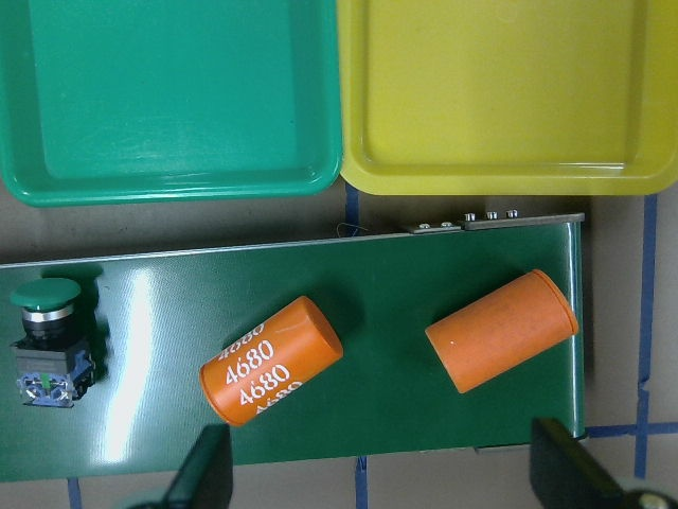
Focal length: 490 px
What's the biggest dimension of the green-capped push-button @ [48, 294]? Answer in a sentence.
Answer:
Along its longest axis, the green-capped push-button @ [48, 294] measures 1.6 inches.
